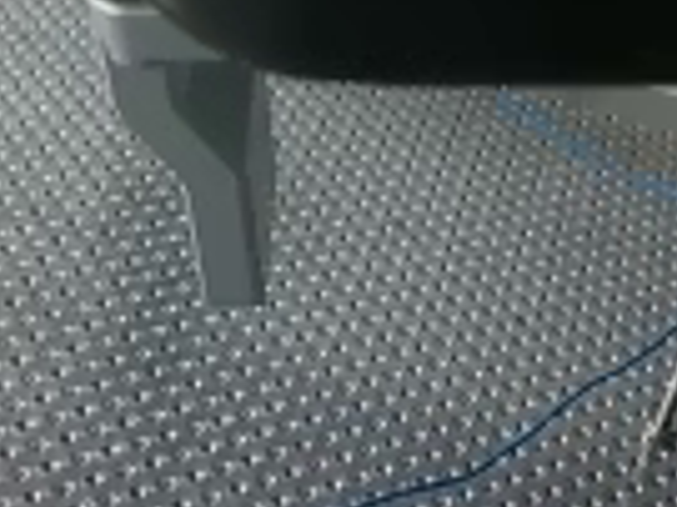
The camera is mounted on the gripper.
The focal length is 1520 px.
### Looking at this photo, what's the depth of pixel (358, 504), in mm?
I'd estimate 691 millimetres.

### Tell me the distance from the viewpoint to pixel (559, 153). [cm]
Close to 100 centimetres.

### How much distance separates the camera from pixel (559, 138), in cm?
Estimated at 101 centimetres.

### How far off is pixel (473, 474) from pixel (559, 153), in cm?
Estimated: 34 centimetres.

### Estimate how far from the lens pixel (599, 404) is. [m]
Depth: 0.79 metres.

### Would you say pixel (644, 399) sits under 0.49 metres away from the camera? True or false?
false

